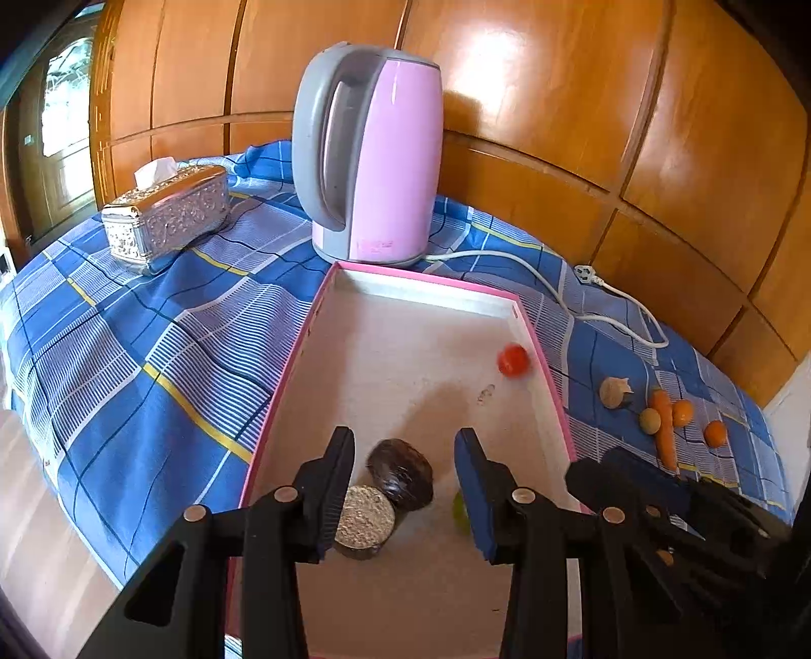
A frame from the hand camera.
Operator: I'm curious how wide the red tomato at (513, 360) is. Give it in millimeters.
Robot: Approx. 28 millimeters.
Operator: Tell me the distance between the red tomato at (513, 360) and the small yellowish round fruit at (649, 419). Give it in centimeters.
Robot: Approx. 17.5 centimeters.
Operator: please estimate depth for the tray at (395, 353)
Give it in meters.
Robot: Approx. 0.252 meters.
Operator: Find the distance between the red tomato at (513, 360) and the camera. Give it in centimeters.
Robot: Approx. 24.7 centimeters.
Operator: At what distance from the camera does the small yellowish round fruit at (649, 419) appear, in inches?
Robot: Approx. 9.6 inches.
